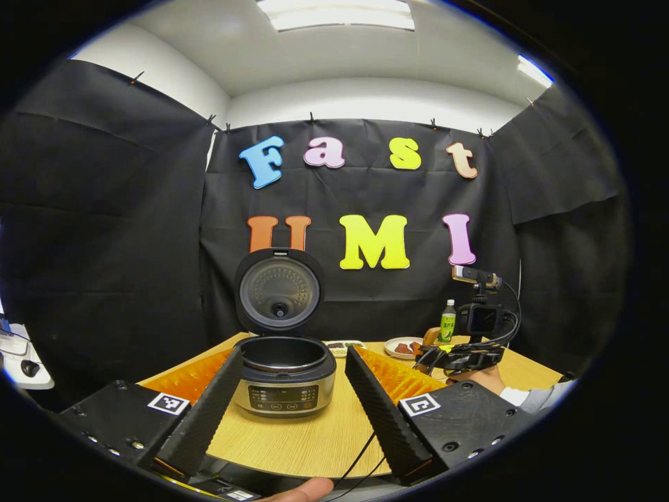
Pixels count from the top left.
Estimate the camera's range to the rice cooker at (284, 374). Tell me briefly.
From the viewpoint of this photo, the rice cooker at (284, 374) is 12.6 in away.
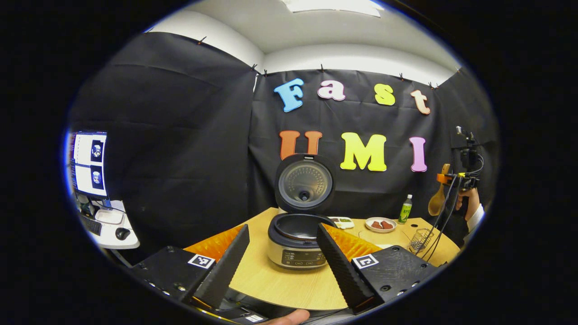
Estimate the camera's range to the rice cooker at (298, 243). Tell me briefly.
From the viewpoint of this photo, the rice cooker at (298, 243) is 12.5 in away.
